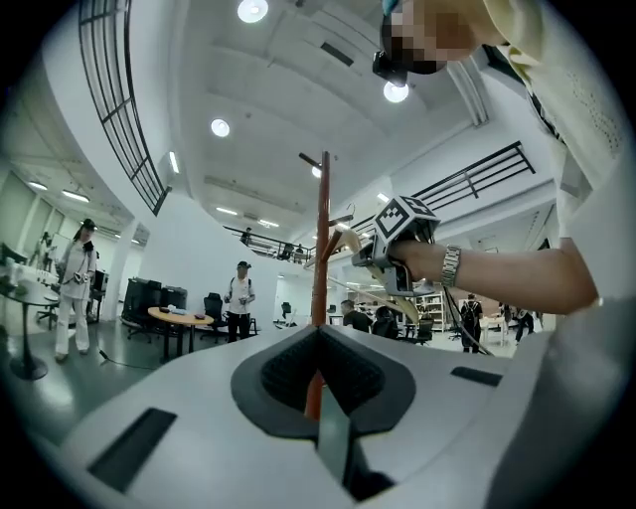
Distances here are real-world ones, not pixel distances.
Question: Calculate the distance from the spot at (213, 239) to the spot at (379, 350).
Answer: approx. 5.07 metres

Question: Could you estimate how far the spot at (368, 363) is from the camera?
Answer: approx. 0.07 metres

Question: Depth to the spot at (253, 314), please.
Answer: approx. 4.12 metres

Question: Straight-line distance, the spot at (253, 314) to the spot at (368, 363)?
Answer: approx. 4.84 metres

Question: What's the z-distance of the spot at (379, 350) from the camera?
Answer: approx. 0.07 metres

Question: The spot at (213, 239) — depth?
Answer: approx. 4.00 metres

